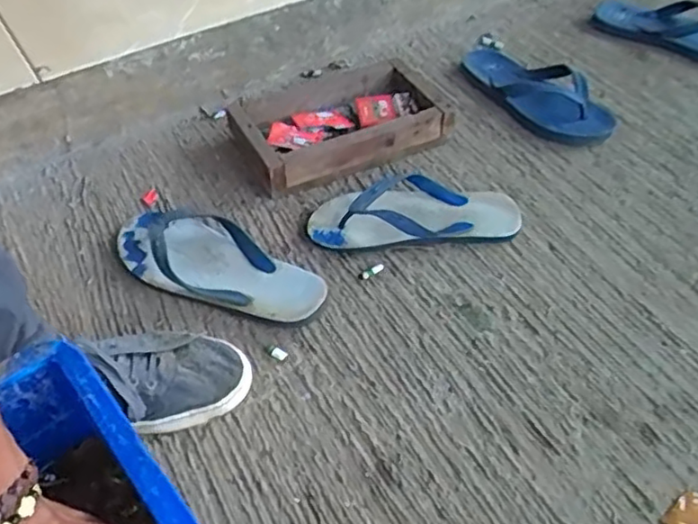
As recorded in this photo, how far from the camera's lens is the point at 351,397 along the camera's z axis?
2.089 ft

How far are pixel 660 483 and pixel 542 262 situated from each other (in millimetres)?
274

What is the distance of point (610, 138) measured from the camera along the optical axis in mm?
898

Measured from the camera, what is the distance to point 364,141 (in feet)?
2.781

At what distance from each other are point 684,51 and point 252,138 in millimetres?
767

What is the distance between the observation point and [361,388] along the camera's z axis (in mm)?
645

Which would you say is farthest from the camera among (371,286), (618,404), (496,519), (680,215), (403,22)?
(403,22)

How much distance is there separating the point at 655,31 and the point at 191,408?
964 mm

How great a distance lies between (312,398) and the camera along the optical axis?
2.085 ft

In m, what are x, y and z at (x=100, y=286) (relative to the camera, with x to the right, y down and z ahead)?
(-0.282, 0.028, 0.736)

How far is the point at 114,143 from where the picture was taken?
2.962ft

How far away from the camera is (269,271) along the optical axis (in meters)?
0.734

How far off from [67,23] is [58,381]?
1.053 meters

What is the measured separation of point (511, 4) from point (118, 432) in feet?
3.553

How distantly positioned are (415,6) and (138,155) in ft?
1.684

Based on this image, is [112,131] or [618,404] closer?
[618,404]

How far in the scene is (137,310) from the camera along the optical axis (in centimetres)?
71.2

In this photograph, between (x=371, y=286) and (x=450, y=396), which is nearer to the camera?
(x=450, y=396)

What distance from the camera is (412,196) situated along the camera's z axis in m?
0.823

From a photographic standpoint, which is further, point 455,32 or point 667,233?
point 455,32

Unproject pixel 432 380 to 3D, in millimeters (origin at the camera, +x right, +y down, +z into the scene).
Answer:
(83, 118, 650)

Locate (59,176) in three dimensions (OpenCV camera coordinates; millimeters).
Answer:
(-384, -113, 864)

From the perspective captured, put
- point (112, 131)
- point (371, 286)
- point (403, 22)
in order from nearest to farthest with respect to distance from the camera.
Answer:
point (371, 286) → point (112, 131) → point (403, 22)
